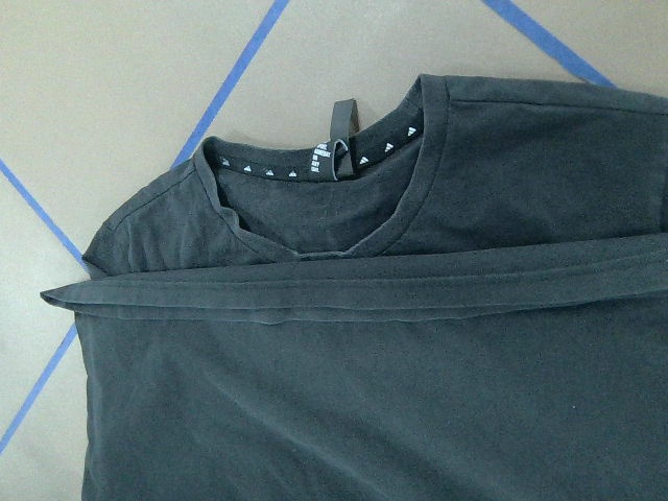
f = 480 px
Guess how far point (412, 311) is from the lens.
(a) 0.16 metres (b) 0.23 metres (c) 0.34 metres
c
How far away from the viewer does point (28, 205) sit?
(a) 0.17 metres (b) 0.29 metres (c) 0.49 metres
c
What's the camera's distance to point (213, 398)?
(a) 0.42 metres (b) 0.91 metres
a
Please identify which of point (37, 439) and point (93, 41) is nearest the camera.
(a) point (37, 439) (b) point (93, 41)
b
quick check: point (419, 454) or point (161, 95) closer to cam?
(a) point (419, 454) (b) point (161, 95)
a
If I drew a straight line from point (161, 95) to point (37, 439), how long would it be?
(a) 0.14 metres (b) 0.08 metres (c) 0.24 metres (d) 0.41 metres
d
